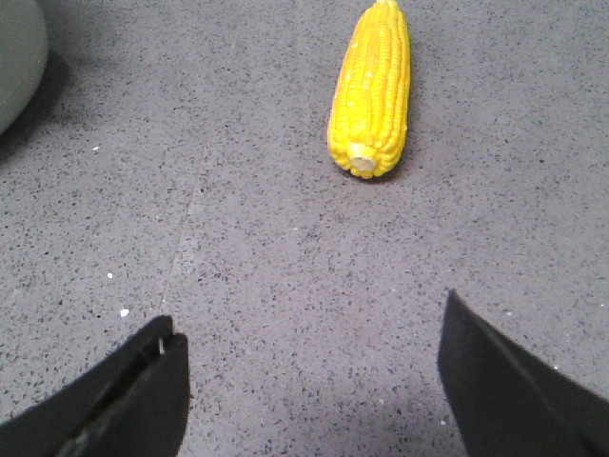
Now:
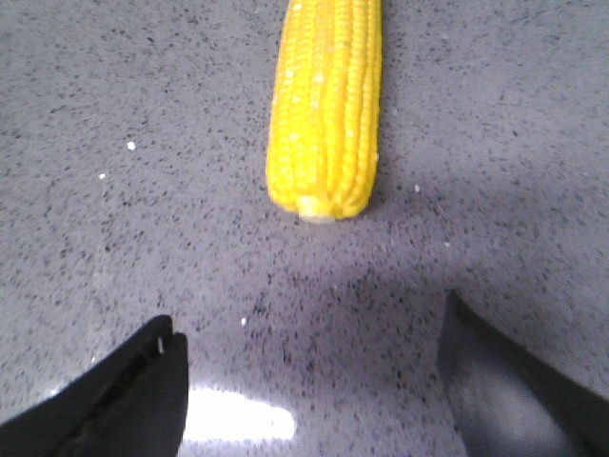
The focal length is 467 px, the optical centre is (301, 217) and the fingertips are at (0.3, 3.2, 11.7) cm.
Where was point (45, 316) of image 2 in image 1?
[149, 228]
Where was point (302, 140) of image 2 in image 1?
[356, 105]
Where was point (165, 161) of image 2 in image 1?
[250, 141]
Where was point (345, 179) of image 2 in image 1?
[385, 130]
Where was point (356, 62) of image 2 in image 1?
[393, 71]
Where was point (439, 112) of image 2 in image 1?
[450, 125]
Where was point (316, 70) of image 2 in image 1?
[367, 71]
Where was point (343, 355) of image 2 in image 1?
[376, 269]
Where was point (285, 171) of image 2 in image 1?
[343, 125]
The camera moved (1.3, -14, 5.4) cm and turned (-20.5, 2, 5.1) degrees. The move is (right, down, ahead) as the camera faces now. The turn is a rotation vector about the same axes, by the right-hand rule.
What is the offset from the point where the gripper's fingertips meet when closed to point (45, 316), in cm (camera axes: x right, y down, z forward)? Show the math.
In image 1: (149, 228)
Lens distortion: small
Without the rotation = (149, 228) rotated by (20.5, -2, -5.1) degrees = (116, 70)
Parallax in y = 70 - 316 = -246 px
Pixels from centre = 70 - 217 = -147 px
Depth = (focal length · move down - pixels from centre · move ahead) / parallax = (467 · (-14) - (-147) · 5.4) / (-246) = (-6538 - (-793.8)) / (-246) = -5744.2 / (-246) = 23.4 cm
Right of the camera = (x - centre x) · depth / focal length = (45 - 301) · 23.4 / 467 = -12.8 cm
Down from the camera = (y - centre y) · depth / focal length = (316 - 217) · 23.4 / 467 = 5.0 cm
Offset = (right, down, depth) - fingertips = (-12.8, 5.0, 23.4) - (0.3, 3.2, 11.7) = (-13.1, 1.8, 11.7) cm
Between the fingers? no
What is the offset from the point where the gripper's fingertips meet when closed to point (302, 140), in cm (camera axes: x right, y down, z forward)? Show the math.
In image 1: (356, 105)
Lens distortion: small
Without the rotation = (356, 105) rotated by (20.5, -2, -5.1) degrees = (327, -102)
Parallax in y = -102 - 140 = -242 px
Pixels from centre = -102 - 217 = -319 px
Depth = (focal length · move down - pixels from centre · move ahead) / parallax = (467 · (-14) - (-319) · 5.4) / (-242) = (-6538 - (-1722.6)) / (-242) = -4815.4 / (-242) = 19.9 cm
Right of the camera = (x - centre x) · depth / focal length = (302 - 301) · 19.9 / 467 = 0.0 cm
Down from the camera = (y - centre y) · depth / focal length = (140 - 217) · 19.9 / 467 = -3.3 cm
Offset = (right, down, depth) - fingertips = (0.0, -3.3, 19.9) - (0.3, 3.2, 11.7) = (-0.3, -6.5, 8.2) cm
Between the fingers? no
